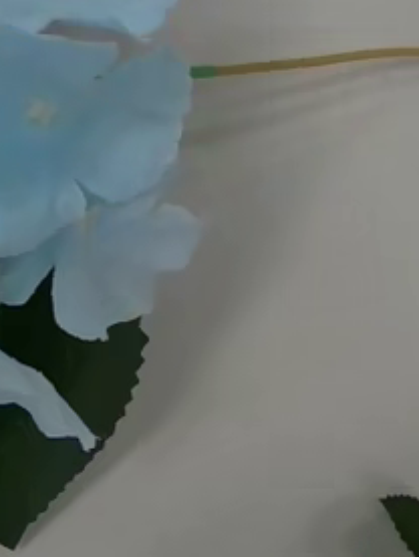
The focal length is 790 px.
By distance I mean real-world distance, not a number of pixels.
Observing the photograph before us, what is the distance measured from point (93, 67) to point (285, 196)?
126mm

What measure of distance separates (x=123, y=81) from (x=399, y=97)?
0.488ft

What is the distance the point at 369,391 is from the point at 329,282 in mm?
38

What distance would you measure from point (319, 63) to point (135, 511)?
0.15 m

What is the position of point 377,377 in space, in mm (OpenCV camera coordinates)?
(55, 33, 257)

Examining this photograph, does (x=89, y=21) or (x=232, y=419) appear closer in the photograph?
(x=89, y=21)

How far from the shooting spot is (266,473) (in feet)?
0.81

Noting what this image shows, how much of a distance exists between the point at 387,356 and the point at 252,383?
0.154 ft

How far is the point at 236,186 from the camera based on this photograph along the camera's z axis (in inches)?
9.73

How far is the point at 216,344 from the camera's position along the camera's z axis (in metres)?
0.24

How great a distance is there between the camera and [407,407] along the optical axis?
25.9cm

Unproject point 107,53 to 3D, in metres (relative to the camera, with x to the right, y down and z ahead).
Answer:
(-0.017, -0.038, 0.135)

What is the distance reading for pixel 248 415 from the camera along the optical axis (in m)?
0.25

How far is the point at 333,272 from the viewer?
25.4 cm

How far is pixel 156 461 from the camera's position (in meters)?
0.24

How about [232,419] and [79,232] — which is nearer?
[79,232]

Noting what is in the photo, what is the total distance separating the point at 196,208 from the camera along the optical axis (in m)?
0.24

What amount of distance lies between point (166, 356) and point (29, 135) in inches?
4.71

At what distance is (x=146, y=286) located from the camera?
169 mm

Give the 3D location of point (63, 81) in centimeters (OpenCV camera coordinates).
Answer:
(-2.4, -3.2, 13.1)

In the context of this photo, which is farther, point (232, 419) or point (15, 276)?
point (232, 419)
